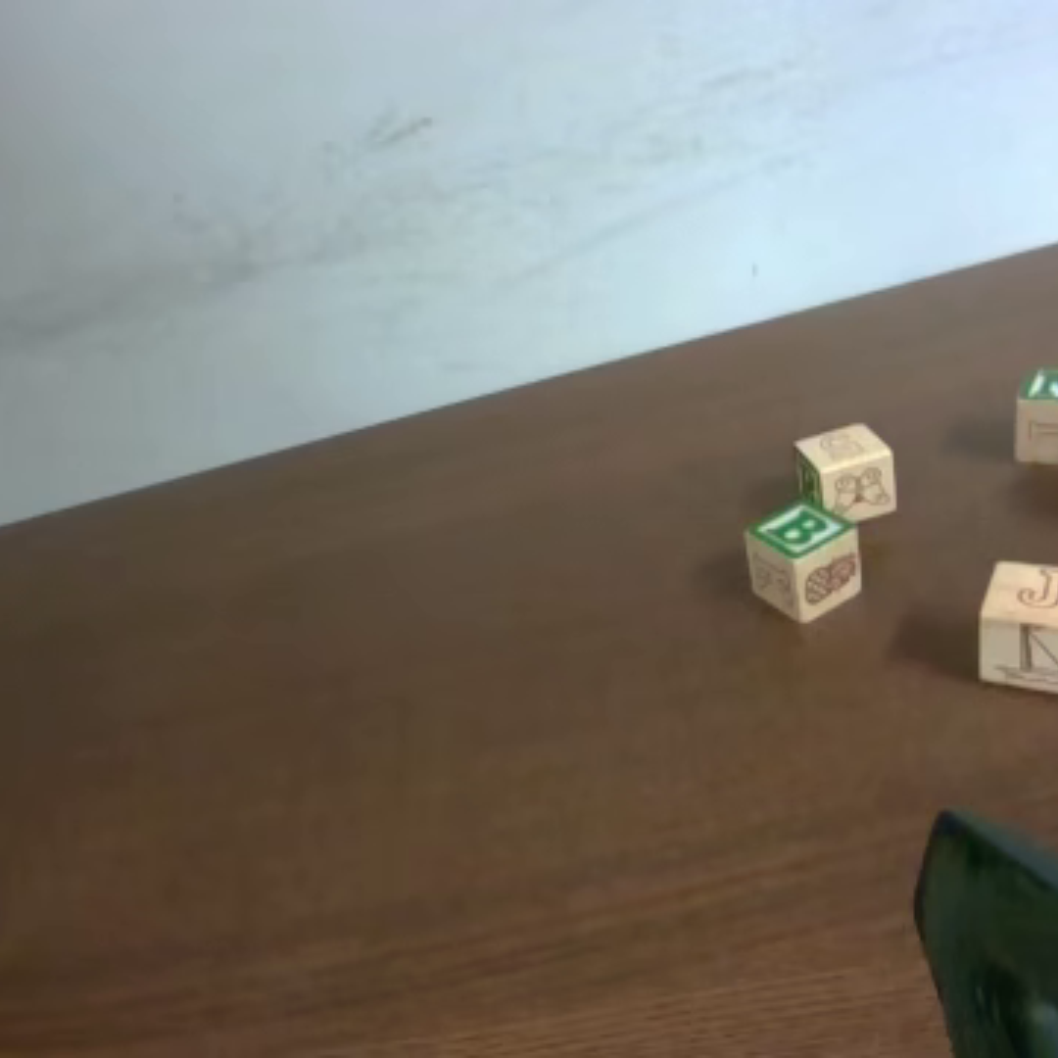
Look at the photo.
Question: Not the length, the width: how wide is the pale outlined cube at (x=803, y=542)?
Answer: 4.5 centimetres

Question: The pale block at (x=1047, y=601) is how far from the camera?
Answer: 29.6 centimetres

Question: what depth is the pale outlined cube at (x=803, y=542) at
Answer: 35.6 centimetres

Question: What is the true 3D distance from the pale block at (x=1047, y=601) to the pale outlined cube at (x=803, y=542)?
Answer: 8.3 centimetres

